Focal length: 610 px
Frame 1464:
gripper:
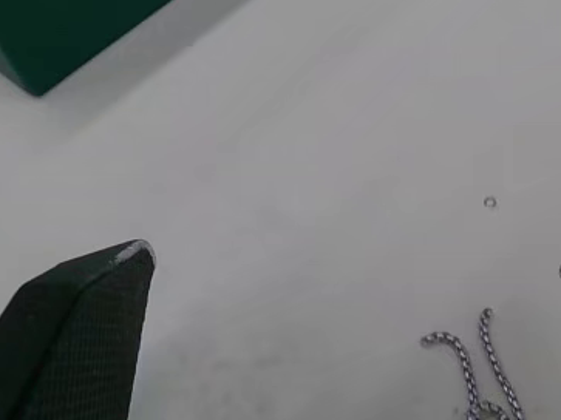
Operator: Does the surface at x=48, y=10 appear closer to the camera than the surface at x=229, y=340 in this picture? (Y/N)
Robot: N
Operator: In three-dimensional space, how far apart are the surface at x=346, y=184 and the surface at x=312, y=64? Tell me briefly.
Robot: Close to 5.0 cm.
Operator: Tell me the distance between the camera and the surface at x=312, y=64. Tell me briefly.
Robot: I'd say 19.1 cm.
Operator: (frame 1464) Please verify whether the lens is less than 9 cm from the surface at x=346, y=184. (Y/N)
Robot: N
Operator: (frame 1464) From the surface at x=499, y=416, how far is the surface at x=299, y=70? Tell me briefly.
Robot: Best guess: 11.7 cm.
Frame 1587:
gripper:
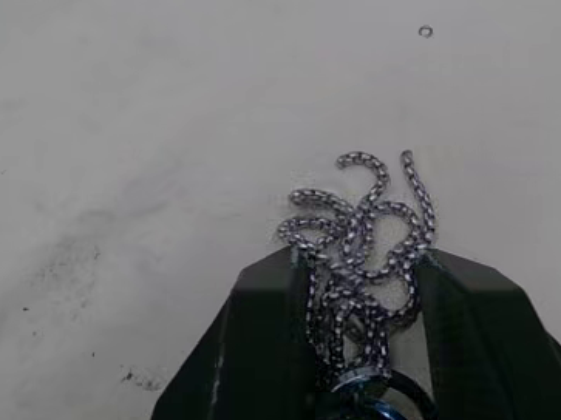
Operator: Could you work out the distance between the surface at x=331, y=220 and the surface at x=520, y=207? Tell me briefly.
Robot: About 3.5 cm apart.
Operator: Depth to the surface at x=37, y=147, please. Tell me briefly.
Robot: I'd estimate 12.0 cm.
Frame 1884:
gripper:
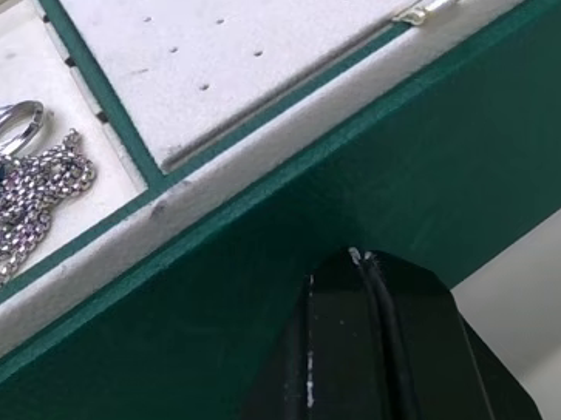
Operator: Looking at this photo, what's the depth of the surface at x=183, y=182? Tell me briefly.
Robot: Maybe 7.8 cm.
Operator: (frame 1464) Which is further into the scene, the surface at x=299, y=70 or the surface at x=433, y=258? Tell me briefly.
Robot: Looks like the surface at x=299, y=70.
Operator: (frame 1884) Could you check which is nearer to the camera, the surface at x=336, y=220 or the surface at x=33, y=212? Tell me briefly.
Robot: The surface at x=336, y=220 is closer.
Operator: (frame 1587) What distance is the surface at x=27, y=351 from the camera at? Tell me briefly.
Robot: Around 10.0 cm.
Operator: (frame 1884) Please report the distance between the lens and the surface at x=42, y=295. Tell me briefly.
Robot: About 7.7 cm.
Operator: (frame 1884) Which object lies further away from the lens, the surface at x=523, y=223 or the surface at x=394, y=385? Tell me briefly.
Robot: It would be the surface at x=523, y=223.
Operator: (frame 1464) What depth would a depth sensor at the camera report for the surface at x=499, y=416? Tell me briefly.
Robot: Its depth is about 12.2 cm.
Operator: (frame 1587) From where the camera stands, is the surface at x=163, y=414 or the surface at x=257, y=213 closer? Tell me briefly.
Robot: I'd say the surface at x=163, y=414.
